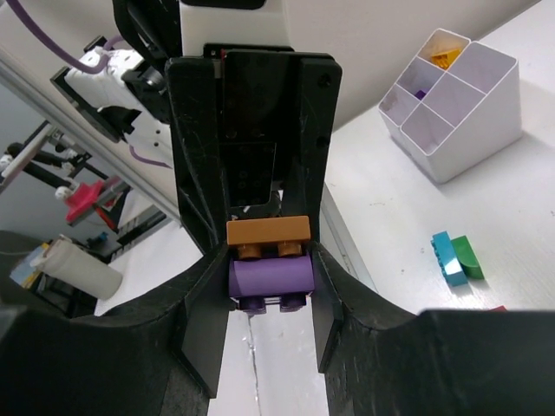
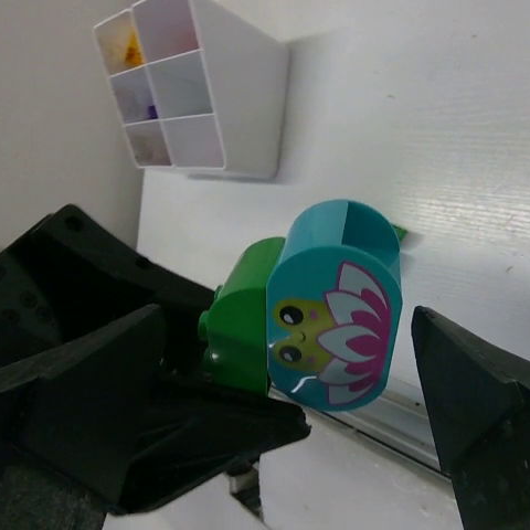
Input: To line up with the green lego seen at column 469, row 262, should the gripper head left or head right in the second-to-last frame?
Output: right
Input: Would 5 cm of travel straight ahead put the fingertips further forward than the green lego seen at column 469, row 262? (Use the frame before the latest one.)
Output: nope
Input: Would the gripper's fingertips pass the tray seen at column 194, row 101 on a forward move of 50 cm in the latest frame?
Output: yep
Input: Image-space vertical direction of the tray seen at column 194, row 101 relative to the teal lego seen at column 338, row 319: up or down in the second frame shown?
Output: up
